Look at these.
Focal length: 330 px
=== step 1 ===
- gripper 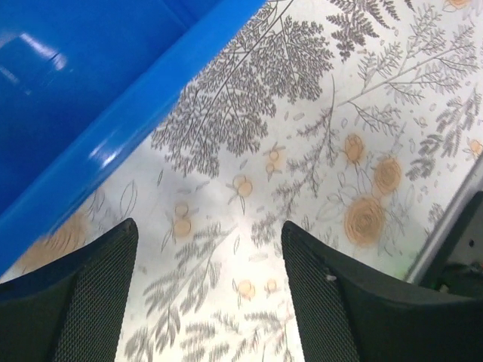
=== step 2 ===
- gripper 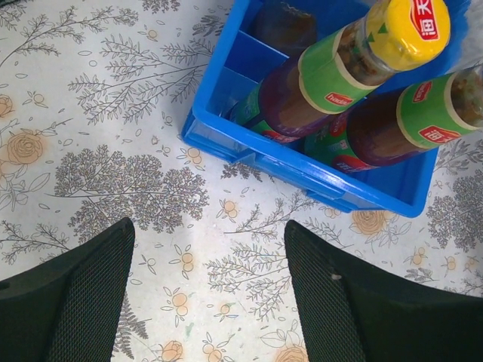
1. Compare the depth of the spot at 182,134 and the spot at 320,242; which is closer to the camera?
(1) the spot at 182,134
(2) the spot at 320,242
(2) the spot at 320,242
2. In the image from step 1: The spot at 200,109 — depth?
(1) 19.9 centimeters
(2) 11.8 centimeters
(1) 19.9 centimeters
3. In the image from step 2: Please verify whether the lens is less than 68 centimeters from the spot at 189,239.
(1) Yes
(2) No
(1) Yes
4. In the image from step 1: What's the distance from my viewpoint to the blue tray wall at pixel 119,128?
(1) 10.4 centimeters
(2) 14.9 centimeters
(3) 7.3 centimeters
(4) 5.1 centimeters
(1) 10.4 centimeters
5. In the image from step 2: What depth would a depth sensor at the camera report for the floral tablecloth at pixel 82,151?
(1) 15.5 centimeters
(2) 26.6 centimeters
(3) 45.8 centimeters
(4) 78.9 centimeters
(2) 26.6 centimeters
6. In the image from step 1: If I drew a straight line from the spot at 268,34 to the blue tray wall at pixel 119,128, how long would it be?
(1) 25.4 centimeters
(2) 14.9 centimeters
(2) 14.9 centimeters
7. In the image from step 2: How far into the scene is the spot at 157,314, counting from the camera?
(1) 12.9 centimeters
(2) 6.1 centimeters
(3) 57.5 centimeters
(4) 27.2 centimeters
(4) 27.2 centimeters
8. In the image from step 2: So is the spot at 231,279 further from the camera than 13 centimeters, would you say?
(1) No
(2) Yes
(2) Yes
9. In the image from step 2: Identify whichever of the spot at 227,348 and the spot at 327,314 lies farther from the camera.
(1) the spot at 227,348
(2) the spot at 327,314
(1) the spot at 227,348
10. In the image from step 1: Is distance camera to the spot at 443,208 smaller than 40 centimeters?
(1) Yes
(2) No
(1) Yes
